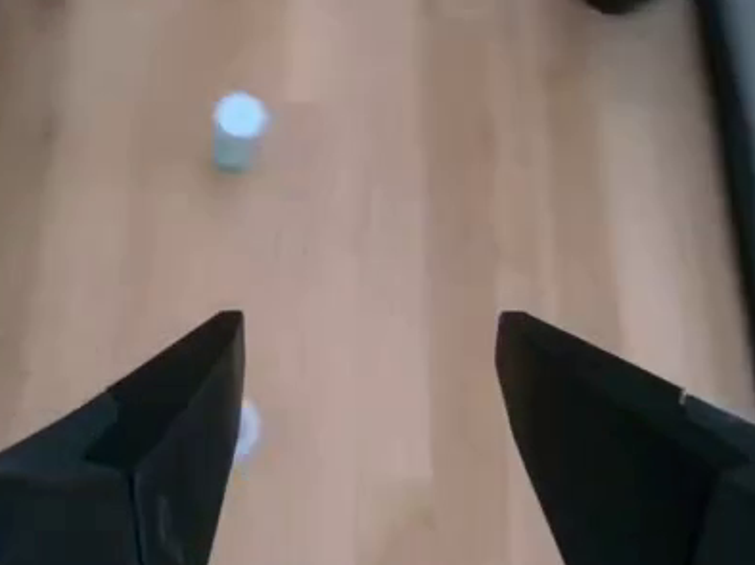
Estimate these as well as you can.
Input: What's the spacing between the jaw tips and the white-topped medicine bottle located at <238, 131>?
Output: About 239 millimeters.
